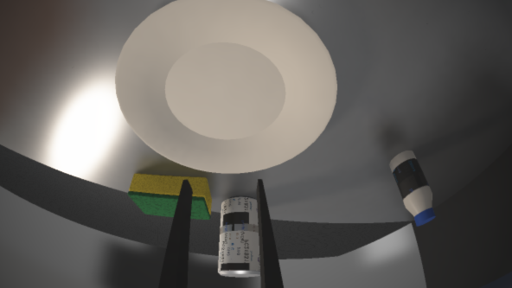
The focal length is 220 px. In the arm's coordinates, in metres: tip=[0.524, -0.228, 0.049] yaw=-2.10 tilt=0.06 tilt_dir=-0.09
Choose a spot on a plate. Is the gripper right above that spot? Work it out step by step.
Plate: at (226, 83)
Spot straight below the gripper: (229, 99)
Error right in the image ≈ -0.002 m
Error up in the image ≈ 0.016 m
Image right, in the arm's axes = (cos(yaw), sin(yaw)) = (cos(-2.10), sin(-2.10)) = (-0.505, -0.863)
Image up, in the arm's axes = (-sin(yaw), cos(yaw)) = (0.863, -0.505)
Move = error right · image right + error up · image up = -0.002 · (-0.505, -0.863) + 0.016 · (0.863, -0.505) = (0.015, -0.006) m
New position = tip + move = (0.524, -0.228) + (0.015, -0.006) = (0.539, -0.234) m
Length of the move = √(0.015² + (-0.006)²) = 0.016 m
Lined up (within 0.02 m)? 0.016 < 0.02, so yes
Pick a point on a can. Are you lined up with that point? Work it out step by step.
Can: at (239, 238)
Spot straight below the gripper: (229, 99)
Error right in the image ≈ 0.007 m
Error up in the image ≈ -0.187 m
Image right, in the arm's axes = (cos(yaw), sin(yaw)) = (cos(-2.10), sin(-2.10)) = (-0.505, -0.863)
Image up, in the arm's axes = (-sin(yaw), cos(yaw)) = (0.863, -0.505)
Move = error right · image right + error up · image up = 0.007 · (-0.505, -0.863) + (-0.187) · (0.863, -0.505) = (-0.165, 0.088) m
New position = tip + move = (0.524, -0.228) + (-0.165, 0.088) = (0.359, -0.140) m
Length of the move = √((-0.165)² + 0.088²) = 0.187 m
Lined up (within 0.02 m)? 0.187 ≥ 0.02, so no
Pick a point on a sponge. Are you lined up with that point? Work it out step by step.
Sponge: at (166, 195)
Spot straight below the gripper: (229, 99)
Error right in the image ≈ -0.088 m
Error up in the image ≈ -0.134 m
Image right, in the arm's axes = (cos(yaw), sin(yaw)) = (cos(-2.10), sin(-2.10)) = (-0.505, -0.863)
Image up, in the arm's axes = (-sin(yaw), cos(yaw)) = (0.863, -0.505)
Move = error right · image right + error up · image up = -0.088 · (-0.505, -0.863) + (-0.134) · (0.863, -0.505) = (-0.071, 0.144) m
New position = tip + move = (0.524, -0.228) + (-0.071, 0.144) = (0.453, -0.084) m
Length of the move = √((-0.071)² + 0.144²) = 0.161 m
Lined up (within 0.02 m)? 0.161 ≥ 0.02, so no
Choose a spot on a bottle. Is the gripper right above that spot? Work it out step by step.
Bottle: at (412, 187)
Spot straight below the gripper: (229, 99)
Error right in the image ≈ 0.238 m
Error up in the image ≈ -0.092 m
Image right, in the arm's axes = (cos(yaw), sin(yaw)) = (cos(-2.10), sin(-2.10)) = (-0.505, -0.863)
Image up, in the arm's axes = (-sin(yaw), cos(yaw)) = (0.863, -0.505)
Move = error right · image right + error up · image up = 0.238 · (-0.505, -0.863) + (-0.092) · (0.863, -0.505) = (-0.200, -0.159) m
New position = tip + move = (0.524, -0.228) + (-0.200, -0.159) = (0.324, -0.387) m
Length of the move = √((-0.200)² + (-0.159)²) = 0.256 m
Lined up (within 0.02 m)? 0.256 ≥ 0.02, so no
